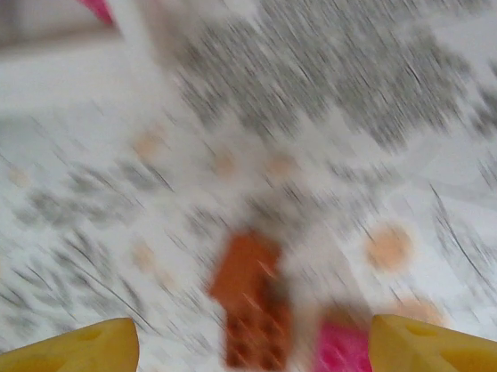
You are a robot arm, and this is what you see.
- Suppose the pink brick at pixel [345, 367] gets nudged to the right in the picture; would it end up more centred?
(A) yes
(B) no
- (B)
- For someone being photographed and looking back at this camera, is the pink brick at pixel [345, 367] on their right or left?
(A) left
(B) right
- (A)
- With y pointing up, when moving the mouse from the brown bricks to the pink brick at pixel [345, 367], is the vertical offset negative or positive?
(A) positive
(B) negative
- (B)
